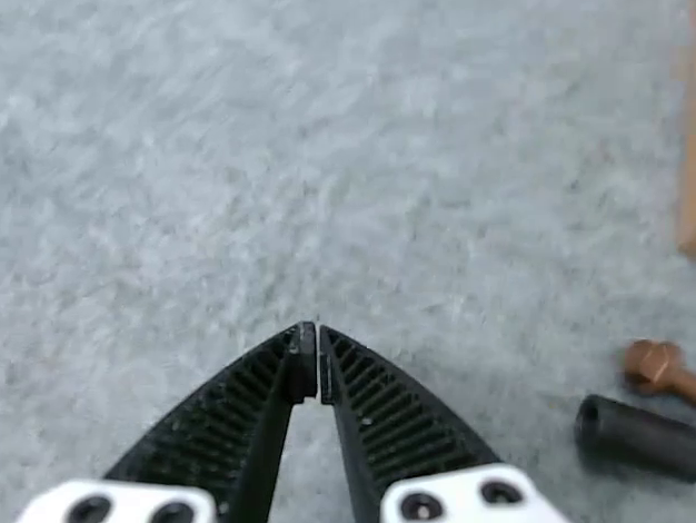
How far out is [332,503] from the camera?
0.153 metres

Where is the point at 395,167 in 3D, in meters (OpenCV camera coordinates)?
(0.019, -0.037, 0.201)

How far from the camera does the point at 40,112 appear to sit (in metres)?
0.221

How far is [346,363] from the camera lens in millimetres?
115

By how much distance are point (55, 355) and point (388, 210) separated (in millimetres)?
130

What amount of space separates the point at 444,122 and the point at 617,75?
7.7 cm

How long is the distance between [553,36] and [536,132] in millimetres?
54

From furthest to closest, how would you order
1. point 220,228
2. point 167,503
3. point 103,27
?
point 103,27, point 220,228, point 167,503

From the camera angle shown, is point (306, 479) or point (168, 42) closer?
point (306, 479)

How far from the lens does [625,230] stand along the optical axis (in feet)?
0.610

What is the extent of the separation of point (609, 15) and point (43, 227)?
0.259m

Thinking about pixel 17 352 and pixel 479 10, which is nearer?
pixel 17 352

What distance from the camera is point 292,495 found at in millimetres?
154

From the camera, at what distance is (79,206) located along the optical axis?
19.9cm

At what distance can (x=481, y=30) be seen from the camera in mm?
230

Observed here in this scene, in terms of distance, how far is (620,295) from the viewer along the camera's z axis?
0.578 feet

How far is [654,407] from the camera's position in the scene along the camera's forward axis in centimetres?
16.1

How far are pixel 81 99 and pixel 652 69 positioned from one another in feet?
0.814

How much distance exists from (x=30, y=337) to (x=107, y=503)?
0.417 feet

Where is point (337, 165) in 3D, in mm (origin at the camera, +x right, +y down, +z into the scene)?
(-4, -39, 202)

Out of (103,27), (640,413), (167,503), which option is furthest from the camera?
(103,27)

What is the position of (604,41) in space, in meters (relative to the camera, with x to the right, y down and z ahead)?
(0.112, -0.096, 0.222)
